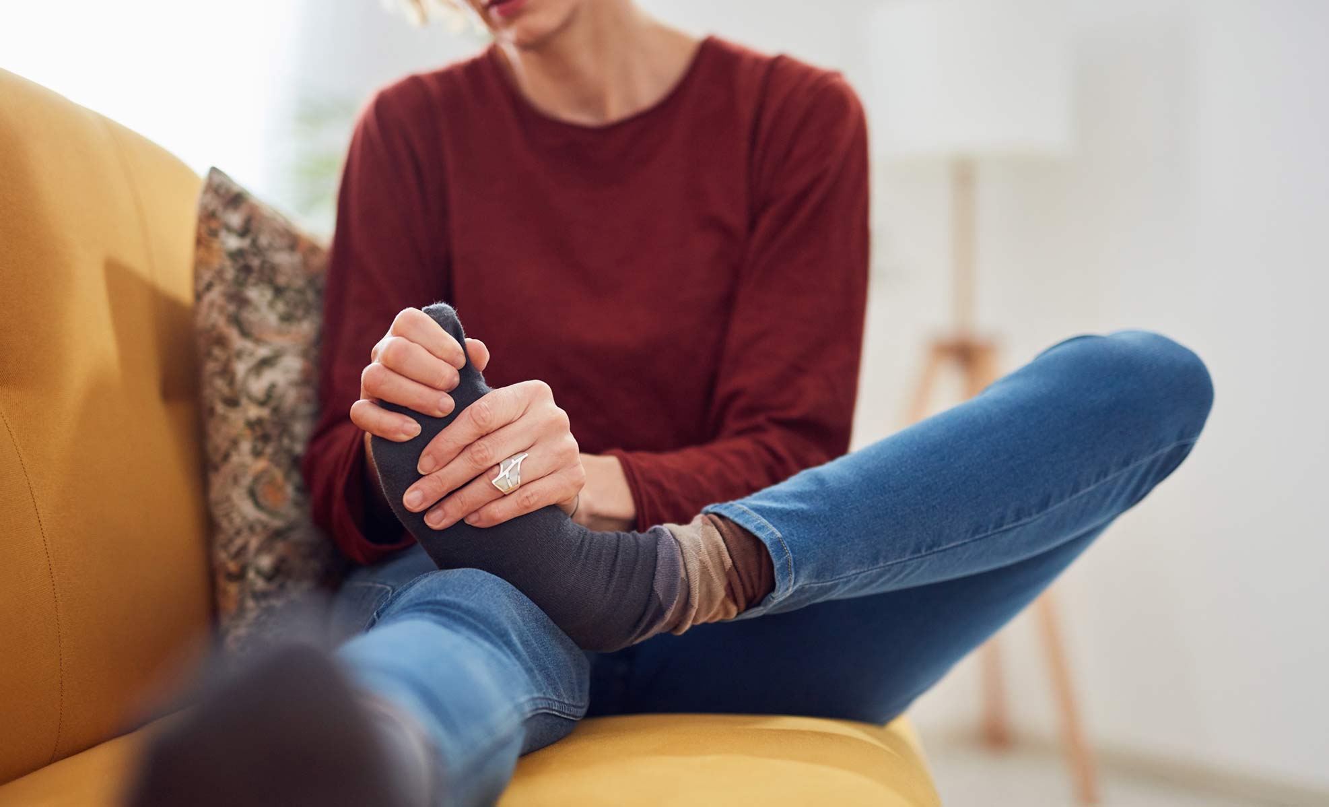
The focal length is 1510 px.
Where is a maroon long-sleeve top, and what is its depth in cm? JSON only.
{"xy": [615, 269], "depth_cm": 132.8}
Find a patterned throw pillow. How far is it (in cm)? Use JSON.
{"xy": [258, 403], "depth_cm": 118.9}
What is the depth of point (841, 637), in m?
1.121
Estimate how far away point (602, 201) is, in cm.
135.4
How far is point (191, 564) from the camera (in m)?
1.160
